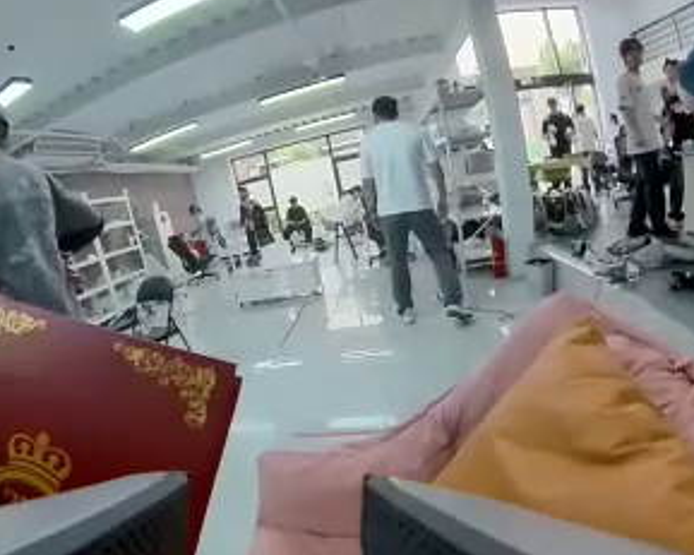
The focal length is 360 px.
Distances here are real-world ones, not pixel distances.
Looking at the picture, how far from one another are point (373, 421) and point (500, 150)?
9.061ft

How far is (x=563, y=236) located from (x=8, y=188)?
4.08 m

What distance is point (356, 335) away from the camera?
2.87 meters

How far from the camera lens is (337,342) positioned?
2.81 meters

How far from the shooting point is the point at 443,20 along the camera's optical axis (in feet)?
12.52

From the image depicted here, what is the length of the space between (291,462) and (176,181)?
5.03 metres

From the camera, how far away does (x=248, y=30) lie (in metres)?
2.87

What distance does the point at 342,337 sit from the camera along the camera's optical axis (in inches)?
113.46

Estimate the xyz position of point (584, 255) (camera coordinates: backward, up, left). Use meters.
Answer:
(-2.721, 0.187, -1.890)

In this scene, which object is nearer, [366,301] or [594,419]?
[594,419]

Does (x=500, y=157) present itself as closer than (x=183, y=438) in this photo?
No

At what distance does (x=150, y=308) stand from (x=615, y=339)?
2931 mm

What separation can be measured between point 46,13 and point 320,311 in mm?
3402

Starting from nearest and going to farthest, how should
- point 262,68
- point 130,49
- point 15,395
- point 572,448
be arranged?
1. point 15,395
2. point 572,448
3. point 130,49
4. point 262,68

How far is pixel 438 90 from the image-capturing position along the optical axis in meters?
3.50

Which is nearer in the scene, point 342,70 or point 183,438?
point 183,438

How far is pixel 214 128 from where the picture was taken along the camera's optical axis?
15.767 ft

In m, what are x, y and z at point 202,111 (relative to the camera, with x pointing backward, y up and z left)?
(-4.545, 2.336, 1.920)

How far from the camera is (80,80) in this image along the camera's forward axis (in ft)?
9.42

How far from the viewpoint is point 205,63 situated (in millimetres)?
3516

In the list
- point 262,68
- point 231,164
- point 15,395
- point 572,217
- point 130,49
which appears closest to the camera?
point 15,395

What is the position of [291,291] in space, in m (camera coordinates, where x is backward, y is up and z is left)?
(-4.211, -0.167, 0.643)

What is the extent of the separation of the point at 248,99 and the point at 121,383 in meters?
5.13
